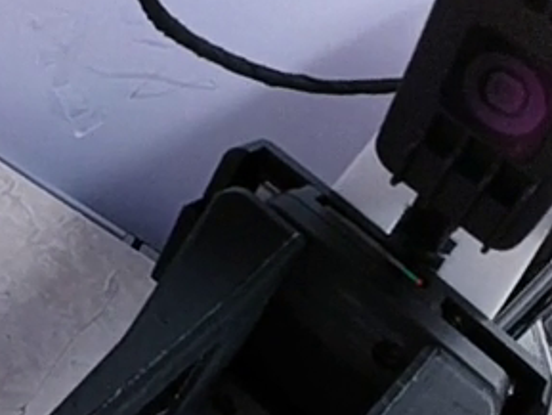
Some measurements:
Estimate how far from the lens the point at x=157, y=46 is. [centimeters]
Around 63.3 cm.
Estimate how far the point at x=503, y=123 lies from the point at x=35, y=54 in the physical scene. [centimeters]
61.8 cm
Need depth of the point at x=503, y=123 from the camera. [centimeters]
I'd say 10.9 cm.
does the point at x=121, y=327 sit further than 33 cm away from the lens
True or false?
True.
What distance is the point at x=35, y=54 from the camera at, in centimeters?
About 64.1 cm from the camera.
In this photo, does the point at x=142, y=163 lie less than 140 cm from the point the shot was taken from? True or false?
True.
